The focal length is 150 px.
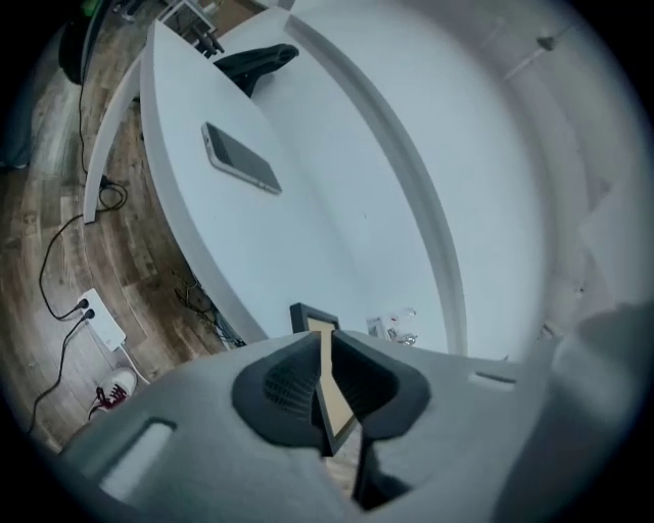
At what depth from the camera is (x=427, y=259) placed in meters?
1.043

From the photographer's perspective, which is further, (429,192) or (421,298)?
(421,298)

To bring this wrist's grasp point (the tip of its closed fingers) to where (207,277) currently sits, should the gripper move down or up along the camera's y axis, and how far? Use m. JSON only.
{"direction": "up", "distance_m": 0.038}

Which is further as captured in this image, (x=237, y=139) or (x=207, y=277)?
(x=237, y=139)

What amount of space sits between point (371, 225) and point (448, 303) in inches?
38.33

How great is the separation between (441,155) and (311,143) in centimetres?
87.4

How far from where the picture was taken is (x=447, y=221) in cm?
82.6

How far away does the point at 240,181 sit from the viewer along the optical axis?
0.573 ft

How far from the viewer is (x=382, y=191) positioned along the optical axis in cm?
96.6

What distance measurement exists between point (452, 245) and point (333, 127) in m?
1.157

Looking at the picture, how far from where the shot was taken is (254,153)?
230 millimetres

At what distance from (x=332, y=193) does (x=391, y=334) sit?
1268mm

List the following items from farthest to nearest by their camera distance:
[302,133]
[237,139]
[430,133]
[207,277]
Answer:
[302,133]
[430,133]
[237,139]
[207,277]

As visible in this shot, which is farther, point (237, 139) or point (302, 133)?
point (302, 133)

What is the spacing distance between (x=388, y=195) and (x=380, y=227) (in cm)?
22.7

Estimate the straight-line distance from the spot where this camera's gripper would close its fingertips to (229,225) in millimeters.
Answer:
135

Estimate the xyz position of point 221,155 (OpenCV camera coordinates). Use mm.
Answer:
(-120, -118, 135)

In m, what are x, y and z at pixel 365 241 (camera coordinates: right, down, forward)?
(0.272, -0.127, 1.072)

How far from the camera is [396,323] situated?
1.202 metres

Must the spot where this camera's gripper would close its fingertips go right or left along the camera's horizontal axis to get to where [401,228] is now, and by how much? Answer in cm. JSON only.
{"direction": "right", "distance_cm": 51.5}

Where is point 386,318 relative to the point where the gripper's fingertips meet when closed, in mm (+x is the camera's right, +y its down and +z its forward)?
(494, 444, 1089)

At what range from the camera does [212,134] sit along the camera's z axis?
4.96 inches

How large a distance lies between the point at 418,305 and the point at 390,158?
3.788 ft

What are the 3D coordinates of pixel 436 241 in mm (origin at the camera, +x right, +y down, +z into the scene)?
(814, -132, 997)

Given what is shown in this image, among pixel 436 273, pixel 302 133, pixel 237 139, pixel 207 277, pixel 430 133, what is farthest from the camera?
pixel 436 273

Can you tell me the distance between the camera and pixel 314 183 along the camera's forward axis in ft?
3.289

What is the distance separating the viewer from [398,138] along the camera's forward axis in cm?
83.6
